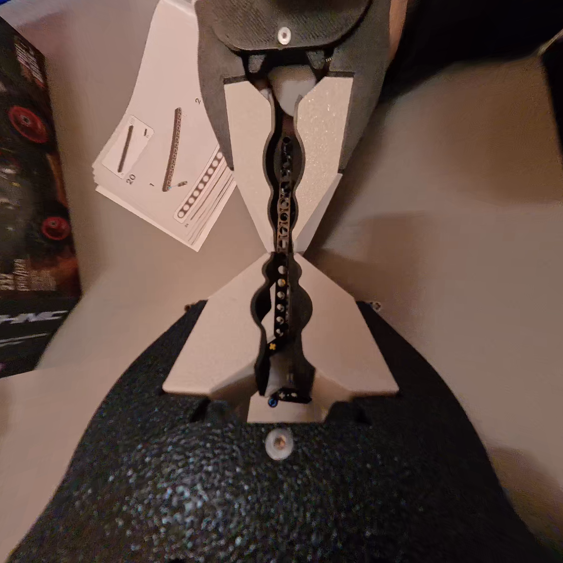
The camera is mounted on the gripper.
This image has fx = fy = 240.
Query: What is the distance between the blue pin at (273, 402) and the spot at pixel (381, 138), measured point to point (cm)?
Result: roughly 23.0 cm
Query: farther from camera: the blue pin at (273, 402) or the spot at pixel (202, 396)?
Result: the blue pin at (273, 402)
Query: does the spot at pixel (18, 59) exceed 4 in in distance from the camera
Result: yes
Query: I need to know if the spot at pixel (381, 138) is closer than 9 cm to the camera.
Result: no
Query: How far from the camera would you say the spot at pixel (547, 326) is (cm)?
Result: roughly 17.9 cm
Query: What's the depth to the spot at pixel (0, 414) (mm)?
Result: roughly 236 mm
